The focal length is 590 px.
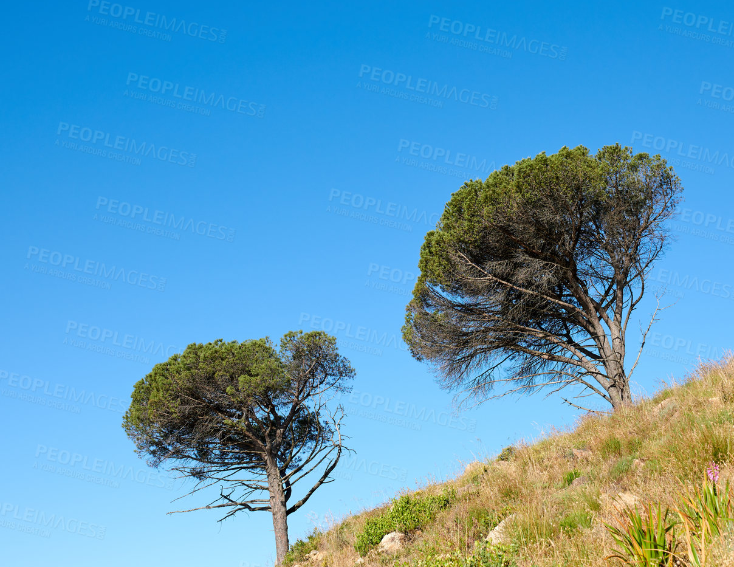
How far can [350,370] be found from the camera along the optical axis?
73.0ft

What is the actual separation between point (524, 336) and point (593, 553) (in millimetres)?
13056

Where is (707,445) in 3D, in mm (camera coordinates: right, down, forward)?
(3992, 1893, 7084)

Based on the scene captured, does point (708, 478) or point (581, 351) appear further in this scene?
point (581, 351)

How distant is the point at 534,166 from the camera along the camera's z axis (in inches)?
642

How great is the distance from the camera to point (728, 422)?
7693 millimetres

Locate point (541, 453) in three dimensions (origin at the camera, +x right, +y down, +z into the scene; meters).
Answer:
(3.42, 3.31, 11.81)

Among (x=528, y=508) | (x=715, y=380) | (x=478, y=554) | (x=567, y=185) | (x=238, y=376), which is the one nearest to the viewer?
(x=478, y=554)

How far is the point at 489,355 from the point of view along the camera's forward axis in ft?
60.3

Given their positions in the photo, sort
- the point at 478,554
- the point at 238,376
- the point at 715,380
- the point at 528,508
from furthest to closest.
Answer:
the point at 238,376 > the point at 715,380 > the point at 528,508 > the point at 478,554

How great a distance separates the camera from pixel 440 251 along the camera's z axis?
18.0m

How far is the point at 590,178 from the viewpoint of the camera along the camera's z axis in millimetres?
16220

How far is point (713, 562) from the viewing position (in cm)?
374

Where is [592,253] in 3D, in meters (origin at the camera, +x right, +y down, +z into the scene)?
(6.56, -0.88, 17.25)

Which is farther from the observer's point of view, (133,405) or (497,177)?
(133,405)

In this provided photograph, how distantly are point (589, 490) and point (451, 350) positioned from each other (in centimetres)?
1065

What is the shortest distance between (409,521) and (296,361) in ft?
37.7

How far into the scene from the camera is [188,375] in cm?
2044

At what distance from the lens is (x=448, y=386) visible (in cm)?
1886

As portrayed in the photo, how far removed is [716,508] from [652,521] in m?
0.68

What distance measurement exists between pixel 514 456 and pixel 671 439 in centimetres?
498

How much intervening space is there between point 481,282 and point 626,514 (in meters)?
12.6

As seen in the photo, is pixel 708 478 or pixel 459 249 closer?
pixel 708 478
